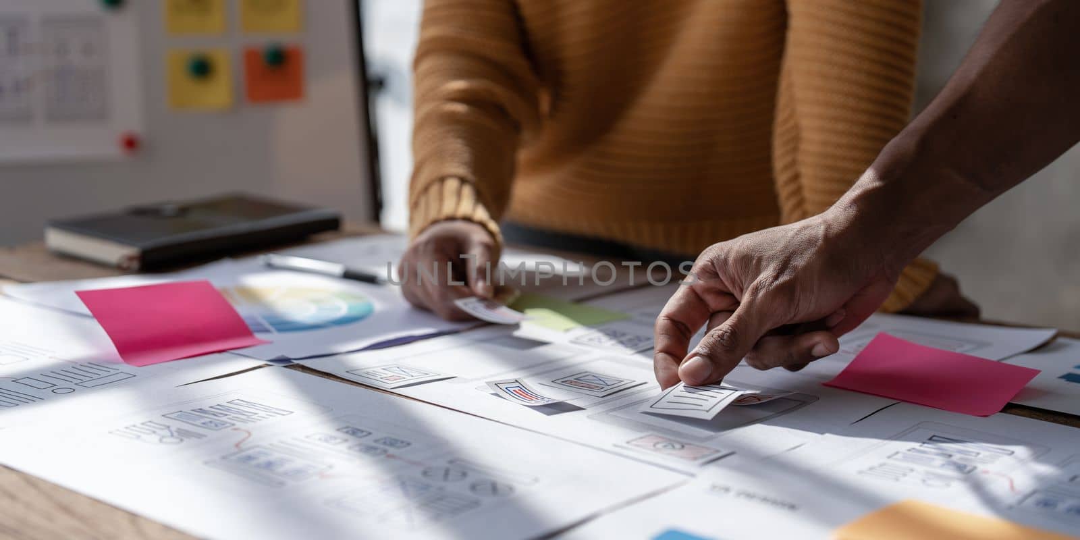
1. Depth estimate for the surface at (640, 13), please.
43.9 in
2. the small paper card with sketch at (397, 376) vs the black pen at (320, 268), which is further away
the black pen
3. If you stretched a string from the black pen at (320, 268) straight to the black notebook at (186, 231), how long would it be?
5.0 in
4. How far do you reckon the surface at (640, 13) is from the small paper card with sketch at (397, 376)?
16.8 in
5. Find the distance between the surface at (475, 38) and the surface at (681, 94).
6.3 in
